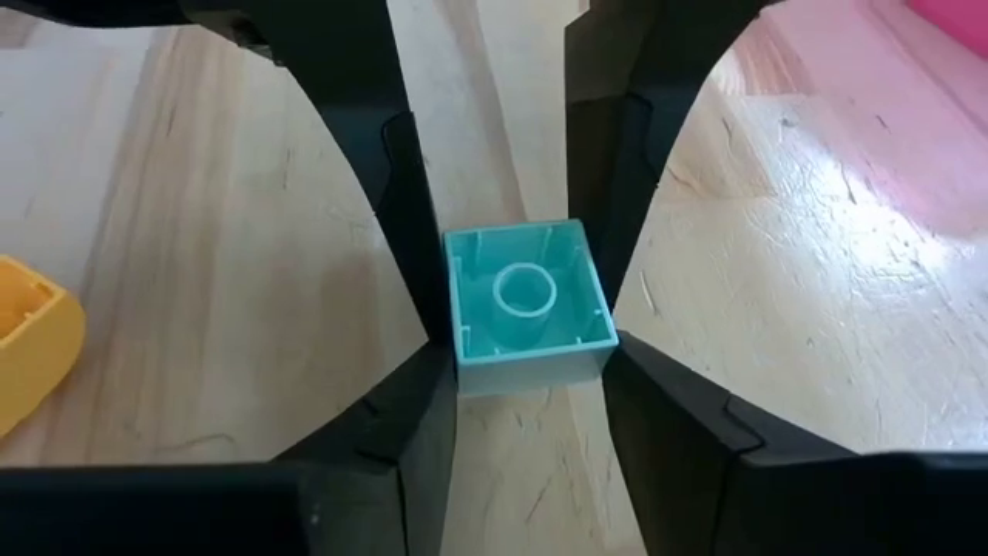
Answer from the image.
Query: Approaching the small yellow square plastic block at pixel [42, 318] to sweep it over to the teal block at pixel [533, 323]: come at it from the right or left, in camera terms?
Result: left
Query: If a robot wrongly reported which side of the small yellow square plastic block at pixel [42, 318] the teal block at pixel [533, 323] is on, what did it report, left or right?
Result: left
